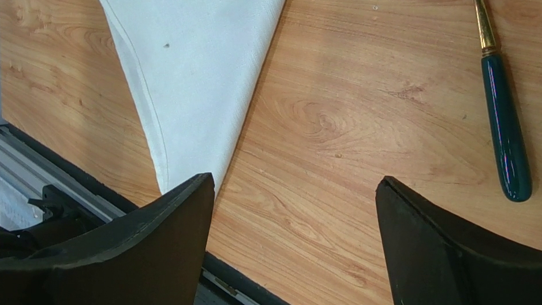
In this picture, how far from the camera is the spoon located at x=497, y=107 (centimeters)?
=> 19.9
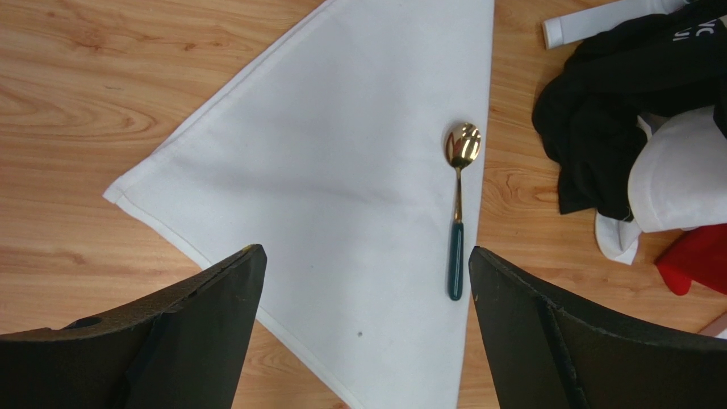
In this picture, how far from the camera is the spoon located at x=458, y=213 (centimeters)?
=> 39.4
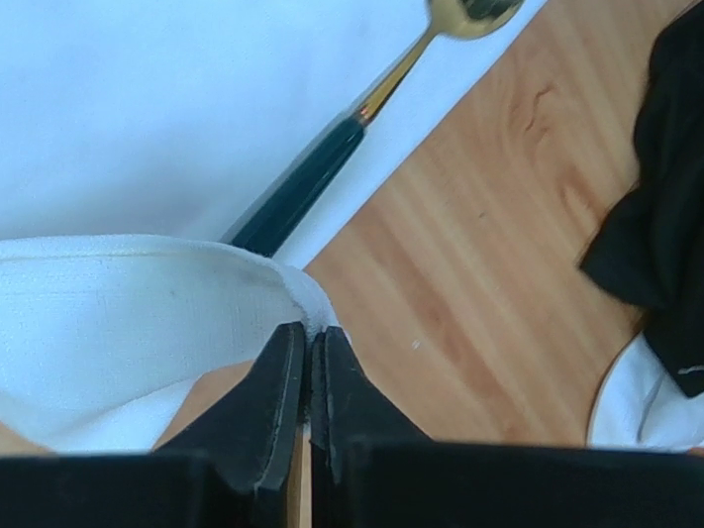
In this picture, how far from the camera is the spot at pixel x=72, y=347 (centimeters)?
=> 14.7
